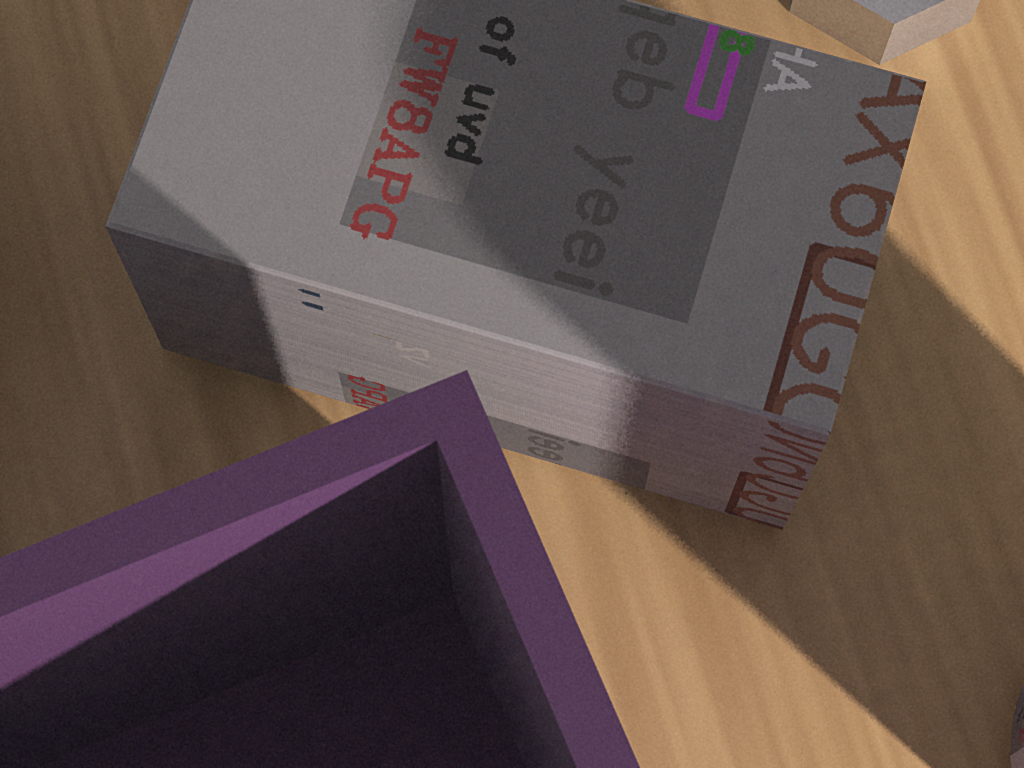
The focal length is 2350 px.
the spot at (532, 261) depth from viewpoint = 40.6 centimetres
farther item, the spot at (670, 3) vs the box located at (526, 223) = the spot at (670, 3)
camera range to the spot at (398, 60) = 41.7 centimetres
viewer distance to the spot at (1017, 146) = 49.1 centimetres
the spot at (415, 588) depth value = 44.0 centimetres
range to the spot at (477, 756) = 45.2 centimetres
